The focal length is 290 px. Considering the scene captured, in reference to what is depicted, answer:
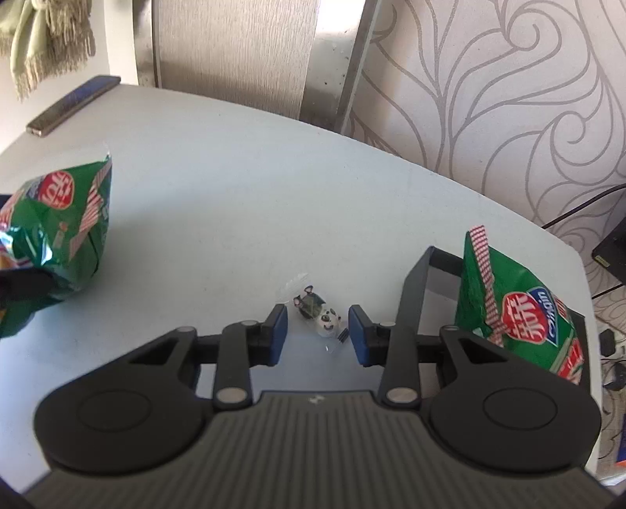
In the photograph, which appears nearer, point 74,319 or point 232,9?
point 74,319

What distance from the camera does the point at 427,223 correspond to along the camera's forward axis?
0.814ft

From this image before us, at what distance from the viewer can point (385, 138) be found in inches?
16.42

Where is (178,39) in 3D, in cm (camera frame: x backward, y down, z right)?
(-33.2, -31.2, -21.6)

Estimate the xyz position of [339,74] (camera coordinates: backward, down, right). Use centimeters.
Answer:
(-30.7, -19.8, 2.6)

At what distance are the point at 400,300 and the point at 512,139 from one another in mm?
320

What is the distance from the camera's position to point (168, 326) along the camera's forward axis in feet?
0.504

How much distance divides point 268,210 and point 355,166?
0.349 feet

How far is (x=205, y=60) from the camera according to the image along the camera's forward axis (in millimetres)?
352

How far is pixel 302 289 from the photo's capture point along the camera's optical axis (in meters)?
0.188

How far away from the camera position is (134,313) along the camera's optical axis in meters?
0.153

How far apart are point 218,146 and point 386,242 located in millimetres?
183

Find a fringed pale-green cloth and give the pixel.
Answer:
(51, 35)

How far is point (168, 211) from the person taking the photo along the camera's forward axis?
8.09 inches

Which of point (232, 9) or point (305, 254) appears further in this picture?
point (232, 9)

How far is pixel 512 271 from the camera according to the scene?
5.26 inches

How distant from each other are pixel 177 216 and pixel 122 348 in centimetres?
10.8

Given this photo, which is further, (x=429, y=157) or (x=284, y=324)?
(x=429, y=157)
